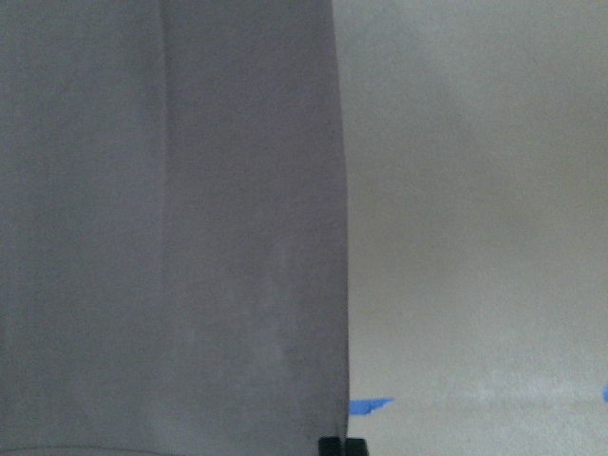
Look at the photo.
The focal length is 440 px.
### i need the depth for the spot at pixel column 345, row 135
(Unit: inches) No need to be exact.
10 inches, roughly.

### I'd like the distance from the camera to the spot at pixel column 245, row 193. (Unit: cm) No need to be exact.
It's about 26 centimetres away.

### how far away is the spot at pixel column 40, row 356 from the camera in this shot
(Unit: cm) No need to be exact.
It's about 27 centimetres away.

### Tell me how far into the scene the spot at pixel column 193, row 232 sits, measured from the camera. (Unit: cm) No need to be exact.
Around 26 centimetres.

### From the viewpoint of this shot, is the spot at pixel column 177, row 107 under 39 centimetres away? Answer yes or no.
Yes

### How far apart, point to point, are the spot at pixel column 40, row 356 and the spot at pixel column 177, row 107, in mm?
That's roughly 173 millimetres.

